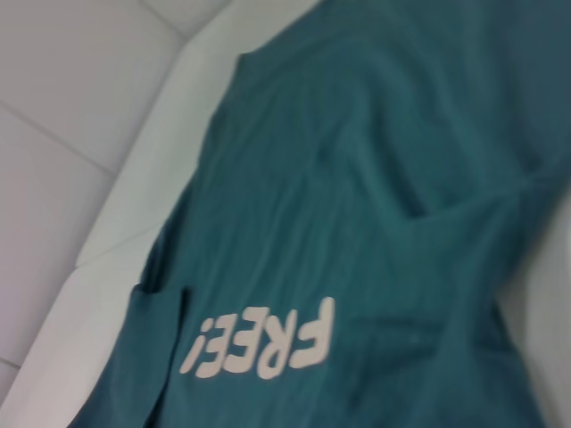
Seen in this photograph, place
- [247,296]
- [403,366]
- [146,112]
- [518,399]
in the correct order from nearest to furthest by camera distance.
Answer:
1. [518,399]
2. [403,366]
3. [247,296]
4. [146,112]

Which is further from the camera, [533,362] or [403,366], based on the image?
[403,366]

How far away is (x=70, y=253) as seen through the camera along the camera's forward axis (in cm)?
100.9

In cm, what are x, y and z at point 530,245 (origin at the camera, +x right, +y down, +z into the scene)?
(12.0, 1.5, 27.4)

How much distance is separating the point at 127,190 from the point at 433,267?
75.4 centimetres

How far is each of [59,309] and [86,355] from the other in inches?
9.48

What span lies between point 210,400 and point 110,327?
0.297 metres

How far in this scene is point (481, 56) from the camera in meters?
0.392

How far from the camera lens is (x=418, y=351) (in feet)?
0.928

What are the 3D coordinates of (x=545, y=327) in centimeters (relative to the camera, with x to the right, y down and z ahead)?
(11.5, 5.0, 24.6)

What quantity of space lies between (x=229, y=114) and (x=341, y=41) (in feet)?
0.663

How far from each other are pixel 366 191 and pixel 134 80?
0.910m

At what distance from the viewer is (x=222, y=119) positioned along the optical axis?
0.738 m

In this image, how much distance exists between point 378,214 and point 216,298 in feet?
0.618

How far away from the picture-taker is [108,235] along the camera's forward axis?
2.926 ft

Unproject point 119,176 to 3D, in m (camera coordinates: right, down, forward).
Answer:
(-0.338, -0.079, 1.073)

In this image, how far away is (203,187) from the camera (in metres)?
0.661

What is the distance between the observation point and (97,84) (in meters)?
1.111

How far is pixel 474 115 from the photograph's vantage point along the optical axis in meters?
0.359

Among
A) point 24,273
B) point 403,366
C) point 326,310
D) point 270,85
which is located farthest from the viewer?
point 24,273

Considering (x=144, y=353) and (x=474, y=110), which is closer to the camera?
(x=474, y=110)

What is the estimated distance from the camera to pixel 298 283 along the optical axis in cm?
40.5

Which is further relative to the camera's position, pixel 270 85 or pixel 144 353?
pixel 270 85
